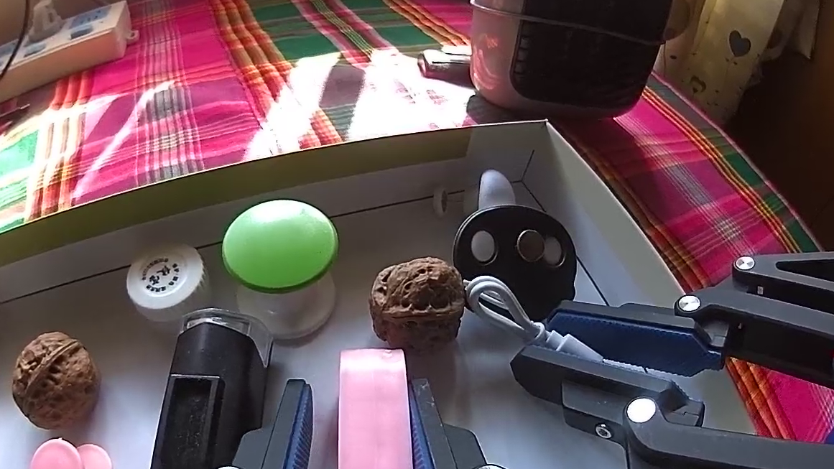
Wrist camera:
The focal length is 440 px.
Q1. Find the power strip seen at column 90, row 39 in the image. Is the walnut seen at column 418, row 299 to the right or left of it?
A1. right

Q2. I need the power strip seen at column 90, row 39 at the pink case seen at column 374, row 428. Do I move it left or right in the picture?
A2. right

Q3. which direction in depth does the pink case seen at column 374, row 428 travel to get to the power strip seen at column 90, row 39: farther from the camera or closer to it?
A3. farther

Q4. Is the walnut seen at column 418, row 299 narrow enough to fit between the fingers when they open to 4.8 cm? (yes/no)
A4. Yes

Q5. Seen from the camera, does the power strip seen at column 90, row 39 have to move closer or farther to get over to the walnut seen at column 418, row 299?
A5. closer

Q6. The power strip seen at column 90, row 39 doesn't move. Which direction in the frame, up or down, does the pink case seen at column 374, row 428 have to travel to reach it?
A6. up

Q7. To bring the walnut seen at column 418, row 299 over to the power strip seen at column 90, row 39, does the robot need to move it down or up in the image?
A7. up

